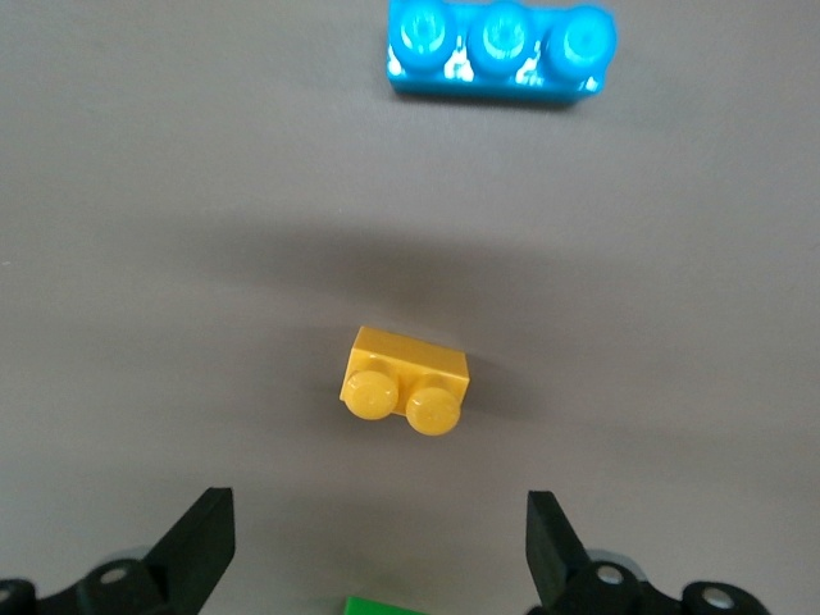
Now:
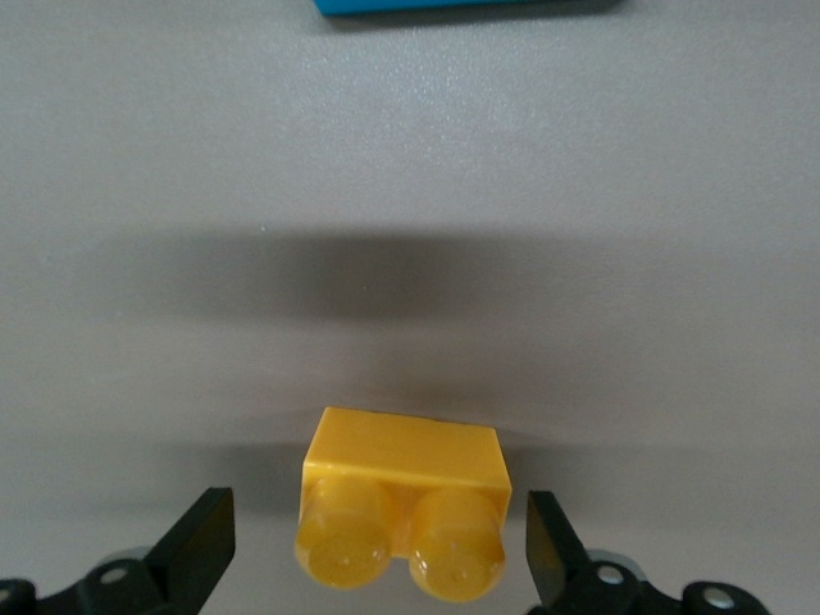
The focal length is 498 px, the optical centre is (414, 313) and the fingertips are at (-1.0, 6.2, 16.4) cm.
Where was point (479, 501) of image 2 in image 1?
[449, 383]
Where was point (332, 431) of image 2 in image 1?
[366, 337]
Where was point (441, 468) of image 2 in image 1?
[429, 364]
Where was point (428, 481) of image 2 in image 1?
[421, 369]
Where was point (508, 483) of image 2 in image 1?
[467, 378]
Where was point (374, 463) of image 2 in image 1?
[391, 355]
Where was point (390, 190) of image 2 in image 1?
[420, 197]
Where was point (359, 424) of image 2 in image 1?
[382, 337]
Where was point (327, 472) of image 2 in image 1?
[364, 355]
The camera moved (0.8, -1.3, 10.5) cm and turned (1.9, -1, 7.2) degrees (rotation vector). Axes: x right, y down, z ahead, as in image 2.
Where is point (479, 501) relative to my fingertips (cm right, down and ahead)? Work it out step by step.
In image 1: (449, 383)
Lens distortion: small
With the camera's turn undone = (449, 383) rotated by (-1.9, 1, -7.2) degrees = (468, 394)
Shift in y = 394 - 501 = -107 px
Pixels from centre = 394 - 313 = 81 px
Depth = (focal length * move down - pixels from centre * move ahead) / shift = (498 * (-1.3) - 81 * 10.5) / (-107) = (-647.4 - 850.5) / (-107) = -1497.9 / (-107) = 14.0 cm
Right of the camera = (x - centre x) * depth / focal length = (479 - 414) * 14.0 / 498 = 1.8 cm
Down from the camera = (y - centre y) * depth / focal length = (501 - 313) * 14.0 / 498 = 5.3 cm
From the fingertips = (right, down, depth) - fingertips = (1.8, 5.3, 14.0) - (-1.0, 6.2, 16.4) = (2.8, -0.9, -2.4) cm
Between the fingers? maybe
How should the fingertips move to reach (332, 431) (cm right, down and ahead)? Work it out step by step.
In image 1: (366, 337)
Lens distortion: small
With the camera's turn undone = (366, 337) rotated by (-1.9, 1, -7.2) degrees = (379, 359)
Shift in y = 359 - 431 = -72 px
Pixels from centre = 359 - 313 = 46 px
Depth = (focal length * move down - pixels from centre * move ahead) / shift = (498 * (-1.3) - 46 * 10.5) / (-72) = (-647.4 - 483) / (-72) = -1130.4 / (-72) = 15.7 cm
Right of the camera = (x - centre x) * depth / focal length = (332 - 414) * 15.7 / 498 = -2.6 cm
Down from the camera = (y - centre y) * depth / focal length = (431 - 313) * 15.7 / 498 = 3.7 cm
From the fingertips = (right, down, depth) - fingertips = (-2.6, 3.7, 15.7) - (-1.0, 6.2, 16.4) = (-1.6, -2.5, -0.7) cm
Between the fingers? no
